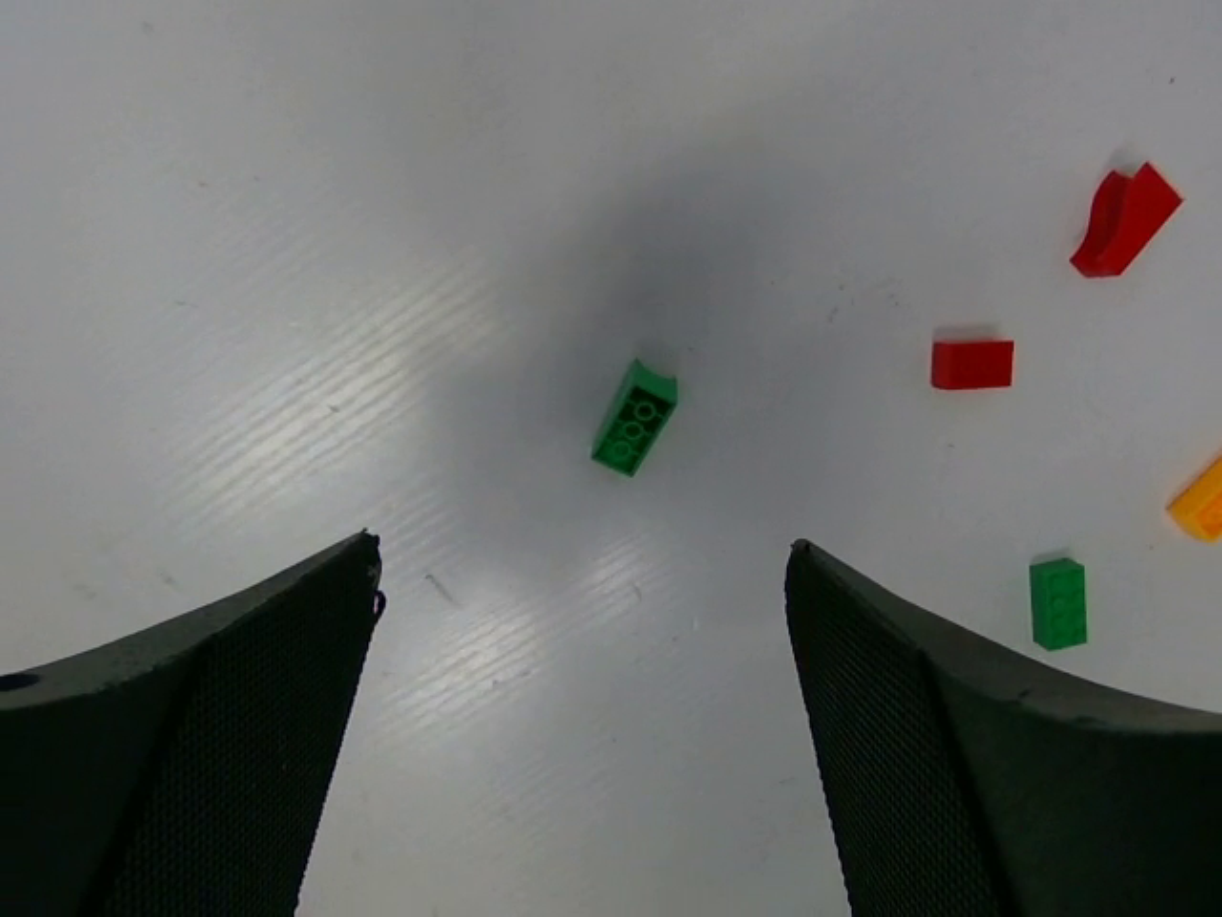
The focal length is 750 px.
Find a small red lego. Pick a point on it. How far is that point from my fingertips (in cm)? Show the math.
Where the fingertips would meet: at (578, 552), depth ≈ 14.9 cm
Small red lego: at (1131, 209), depth ≈ 24.3 cm
Forward = object depth − fingertip depth = 24.3 − 14.9 = 9.4 cm
Right of the fingertips ≈ 17.8 cm
Down from the fingertips ≈ -10.1 cm
Total distance = √(forward² + right² + down²) = √(9.4² + 17.8² + (-10.1)²) = 22.5 cm
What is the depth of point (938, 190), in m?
0.248
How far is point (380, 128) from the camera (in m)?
0.226
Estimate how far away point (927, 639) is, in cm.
9.4
